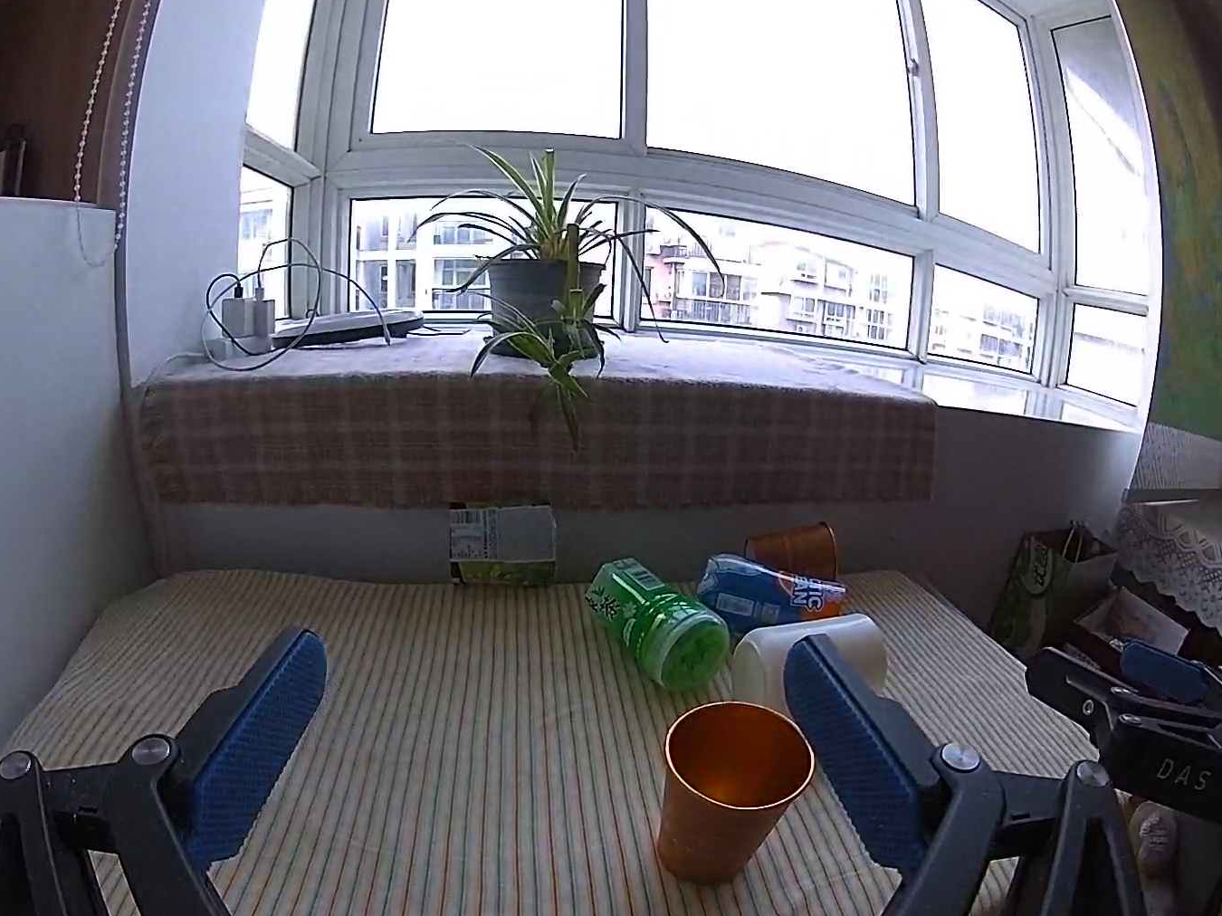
Operator: From where this photo was taken, how far away is the green bottle near column 671, row 634?
(A) 116 millimetres
(B) 366 millimetres
(C) 206 millimetres
Robot: B
Operator: For a two-finger grasp, how wide is the green bottle near column 671, row 634?
(A) 112 millimetres
(B) 58 millimetres
Robot: B
Operator: Estimate the distance that separates the green bottle near column 671, row 634 and the brown cup near column 736, row 760.
(A) 220 millimetres
(B) 409 millimetres
(C) 119 millimetres
(D) 759 millimetres
Robot: C
